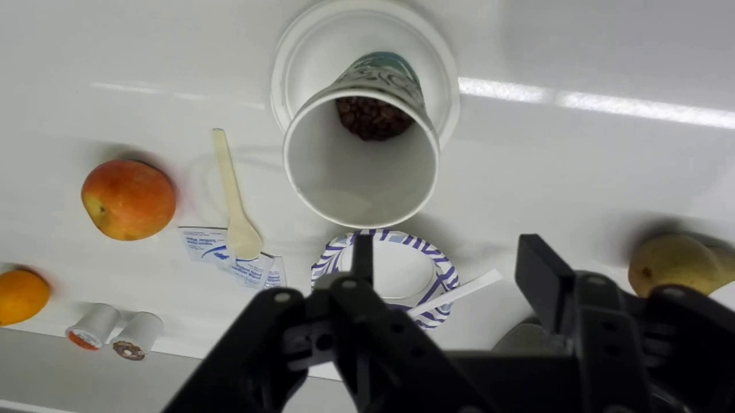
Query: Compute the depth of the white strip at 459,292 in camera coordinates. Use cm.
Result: 40.8 centimeters.
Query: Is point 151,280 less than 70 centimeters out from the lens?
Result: Yep.
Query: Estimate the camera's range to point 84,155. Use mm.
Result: 411 millimeters.
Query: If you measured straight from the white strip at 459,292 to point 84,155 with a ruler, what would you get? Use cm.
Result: 38.9 centimeters.
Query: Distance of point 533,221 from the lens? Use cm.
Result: 39.2 centimeters.
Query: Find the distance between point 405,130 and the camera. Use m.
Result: 0.321 meters.
